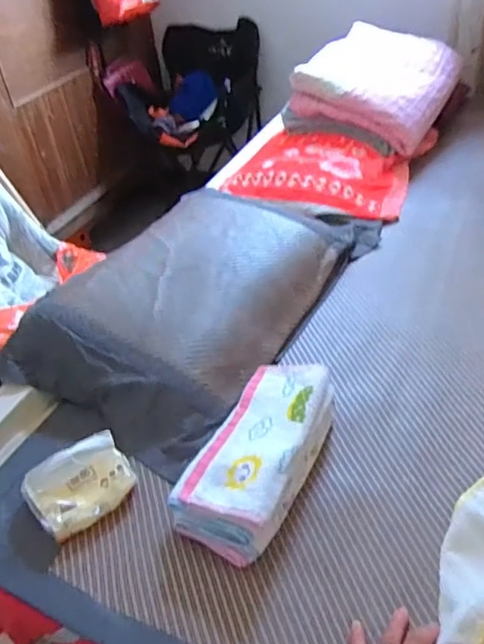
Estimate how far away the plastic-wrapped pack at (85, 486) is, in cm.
69.0
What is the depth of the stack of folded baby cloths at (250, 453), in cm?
68.7
